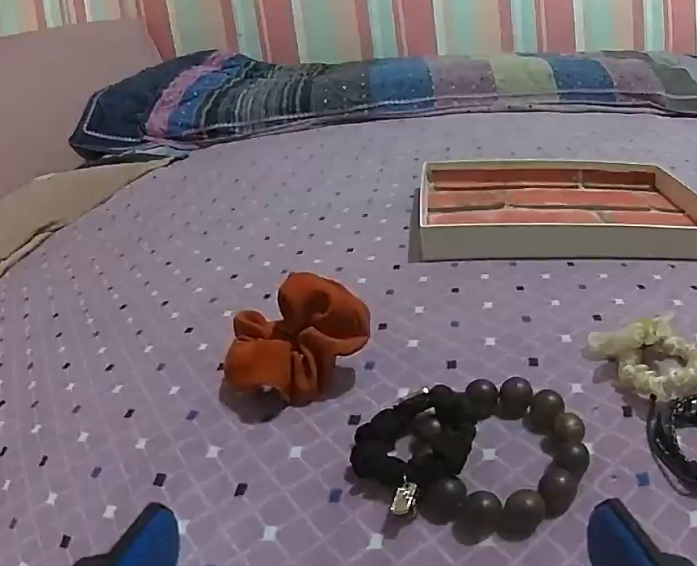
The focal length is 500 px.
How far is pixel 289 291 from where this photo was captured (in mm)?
301

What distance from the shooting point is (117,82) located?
1.595m

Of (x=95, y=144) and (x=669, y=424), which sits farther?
(x=95, y=144)

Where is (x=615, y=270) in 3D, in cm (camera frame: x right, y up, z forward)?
(23.6, 1.8, 39.8)

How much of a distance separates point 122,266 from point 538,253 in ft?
1.568

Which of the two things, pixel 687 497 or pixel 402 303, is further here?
pixel 402 303

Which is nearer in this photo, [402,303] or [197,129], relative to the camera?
[402,303]

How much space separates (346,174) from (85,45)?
1.367 meters

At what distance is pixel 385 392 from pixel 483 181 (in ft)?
1.396

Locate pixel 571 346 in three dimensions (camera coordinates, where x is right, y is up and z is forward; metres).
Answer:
(0.148, -0.039, 0.305)

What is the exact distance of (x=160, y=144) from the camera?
4.486 ft

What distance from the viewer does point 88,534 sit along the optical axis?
22.6cm

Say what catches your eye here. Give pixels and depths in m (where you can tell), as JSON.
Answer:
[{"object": "shallow tray", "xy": [573, 243], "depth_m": 0.420}, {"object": "brown bead bracelet", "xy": [508, 465]}, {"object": "cream scrunchie", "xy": [649, 352], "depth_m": 0.280}, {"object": "orange scrunchie", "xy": [298, 344], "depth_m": 0.299}, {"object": "black scrunchie", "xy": [411, 445]}]

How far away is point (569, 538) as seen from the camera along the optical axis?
0.186 meters

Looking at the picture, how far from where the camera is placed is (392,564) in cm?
19.7

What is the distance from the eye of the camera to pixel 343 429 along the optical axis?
0.272 m

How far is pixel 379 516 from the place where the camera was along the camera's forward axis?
0.220 meters

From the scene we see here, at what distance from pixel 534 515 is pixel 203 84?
5.221ft
